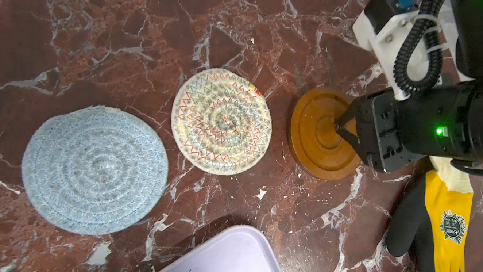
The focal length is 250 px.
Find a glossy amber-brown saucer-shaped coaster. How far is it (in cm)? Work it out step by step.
Location: (324, 153)
Edge pixels: (315, 88), (329, 179)
Apparent size = √((329 − 315)² + (179 − 88)²) = 92 px
Actual size ≈ 10.5 cm
Depth = focal length × actual size / apparent size = 250 × 10.5 / 92 = 28.5 cm
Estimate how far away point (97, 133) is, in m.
0.218
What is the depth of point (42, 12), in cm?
21.6
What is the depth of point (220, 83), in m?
0.262
